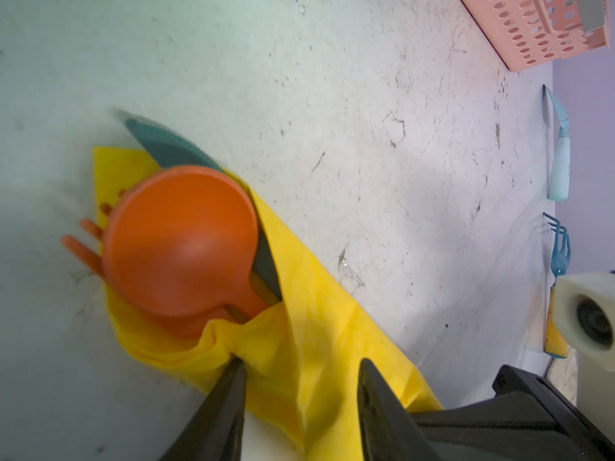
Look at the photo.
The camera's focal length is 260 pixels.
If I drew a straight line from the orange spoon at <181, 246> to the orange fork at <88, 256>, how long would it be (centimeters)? 2.4
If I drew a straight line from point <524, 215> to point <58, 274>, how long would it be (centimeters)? 47.3
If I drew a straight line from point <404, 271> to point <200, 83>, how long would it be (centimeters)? 14.8
